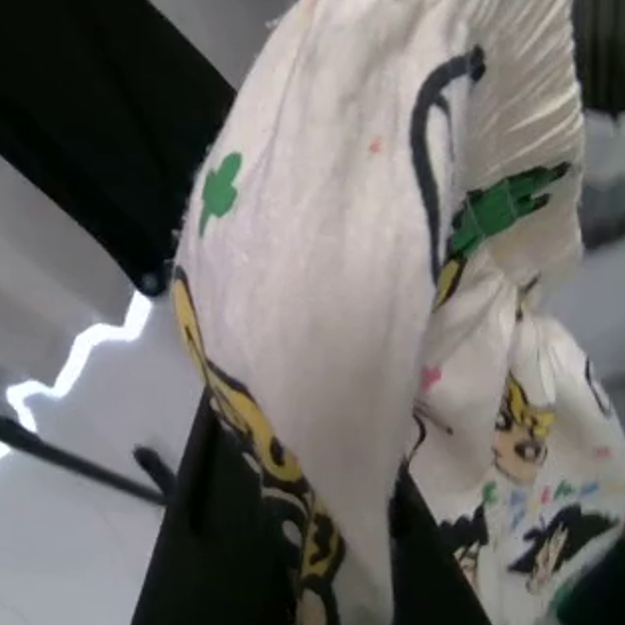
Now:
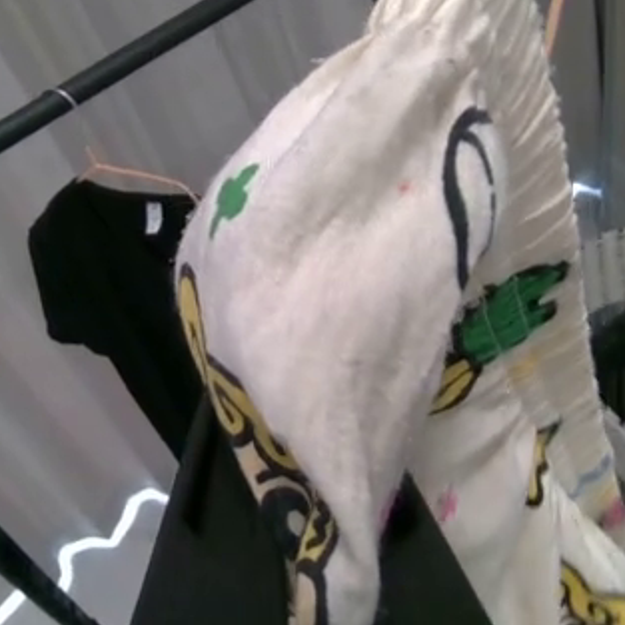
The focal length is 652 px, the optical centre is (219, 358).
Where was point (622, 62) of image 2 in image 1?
out of view
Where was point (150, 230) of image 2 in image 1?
out of view
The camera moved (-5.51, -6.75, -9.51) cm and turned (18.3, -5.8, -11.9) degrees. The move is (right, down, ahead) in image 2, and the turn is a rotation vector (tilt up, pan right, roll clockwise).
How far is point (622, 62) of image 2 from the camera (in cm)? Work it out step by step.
Same point in image 1: out of view, so can't triangulate
Depth by eye ≈ 157.6 cm
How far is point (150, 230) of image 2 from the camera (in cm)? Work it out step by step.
Same point in image 1: out of view, so can't triangulate
Depth by eye ≈ 67.8 cm
